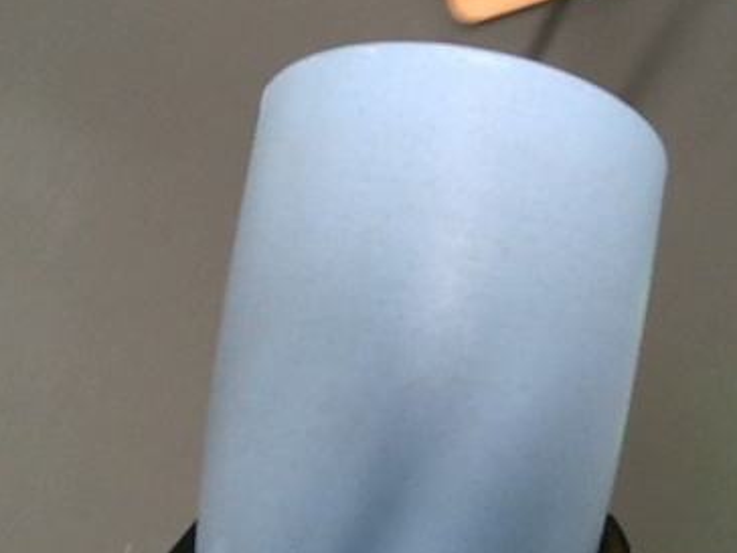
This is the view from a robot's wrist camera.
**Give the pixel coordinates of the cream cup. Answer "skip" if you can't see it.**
skip

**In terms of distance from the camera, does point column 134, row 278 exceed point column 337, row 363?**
yes

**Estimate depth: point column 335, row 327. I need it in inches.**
around 4.3 inches

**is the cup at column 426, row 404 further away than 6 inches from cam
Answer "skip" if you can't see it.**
no

